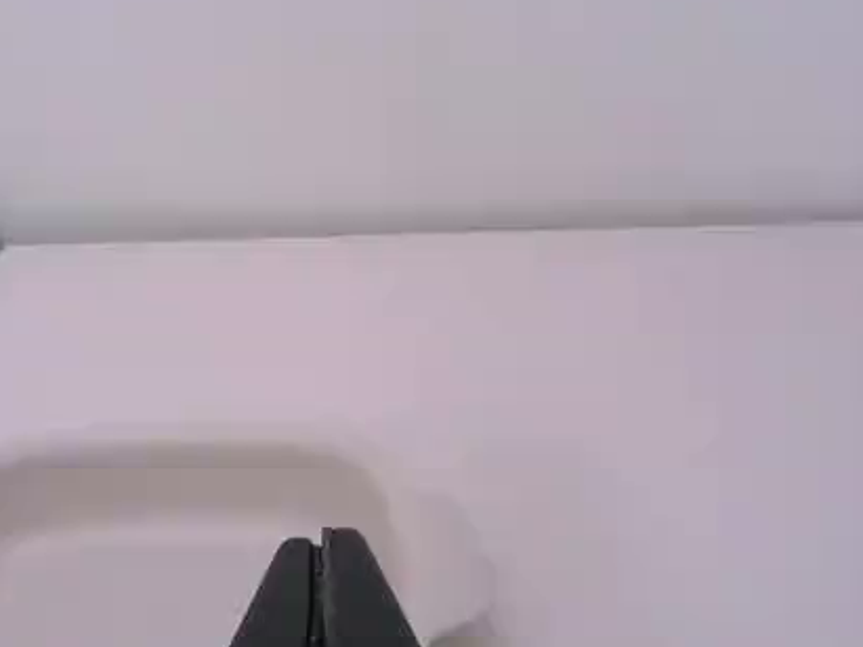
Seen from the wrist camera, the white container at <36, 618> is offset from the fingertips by 109mm to the left.
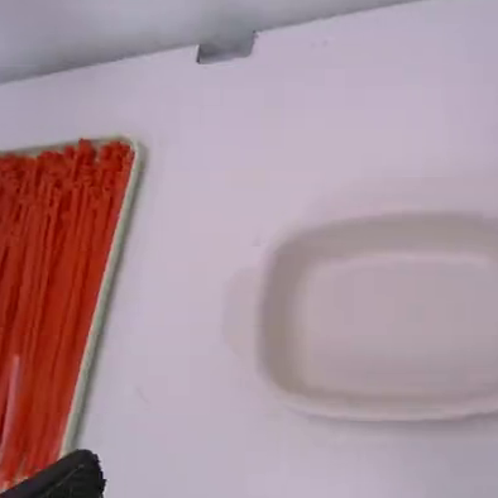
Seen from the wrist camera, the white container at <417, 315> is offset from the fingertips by 66mm to the right.
